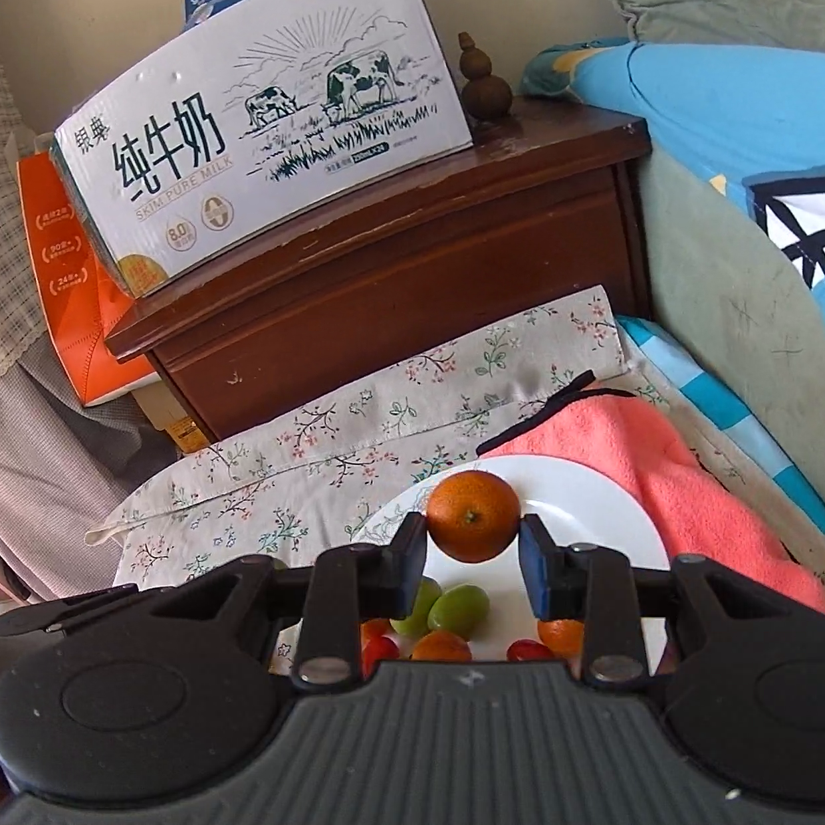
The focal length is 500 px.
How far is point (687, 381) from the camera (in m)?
0.357
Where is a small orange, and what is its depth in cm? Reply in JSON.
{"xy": [474, 512], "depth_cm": 13.7}
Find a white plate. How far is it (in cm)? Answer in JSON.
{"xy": [578, 502], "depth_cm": 27.6}
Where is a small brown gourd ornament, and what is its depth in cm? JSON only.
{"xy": [485, 94], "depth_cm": 46.4}
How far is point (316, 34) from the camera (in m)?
0.292
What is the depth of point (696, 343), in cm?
38.2
